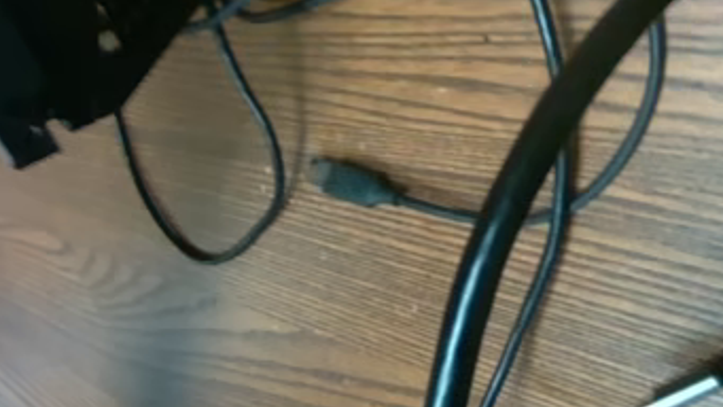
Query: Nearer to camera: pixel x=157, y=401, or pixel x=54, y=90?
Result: pixel x=54, y=90
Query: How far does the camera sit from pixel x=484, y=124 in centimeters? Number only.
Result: 23.6
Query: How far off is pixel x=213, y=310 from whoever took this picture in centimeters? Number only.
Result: 39.8
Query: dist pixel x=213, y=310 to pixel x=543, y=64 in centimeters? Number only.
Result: 25.3
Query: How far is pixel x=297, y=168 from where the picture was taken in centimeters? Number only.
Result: 31.4
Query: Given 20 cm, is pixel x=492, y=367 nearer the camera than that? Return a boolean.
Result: False
